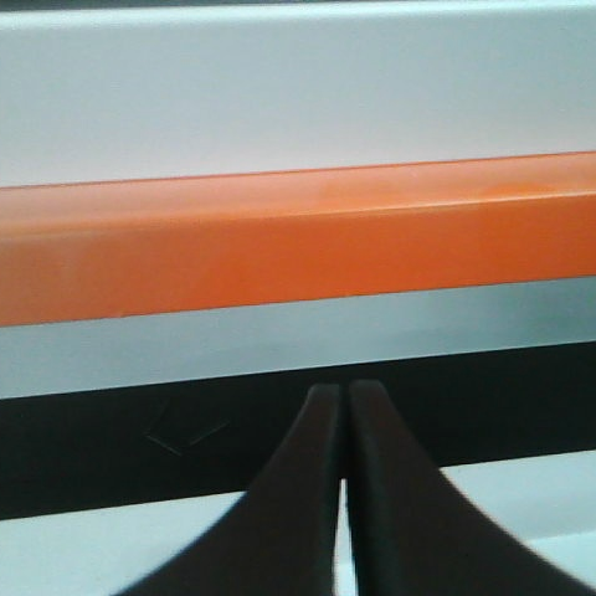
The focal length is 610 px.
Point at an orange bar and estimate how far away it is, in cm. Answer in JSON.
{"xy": [108, 248], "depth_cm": 13.5}
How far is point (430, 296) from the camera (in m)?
0.177
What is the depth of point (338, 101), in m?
0.148
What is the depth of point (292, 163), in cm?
15.5
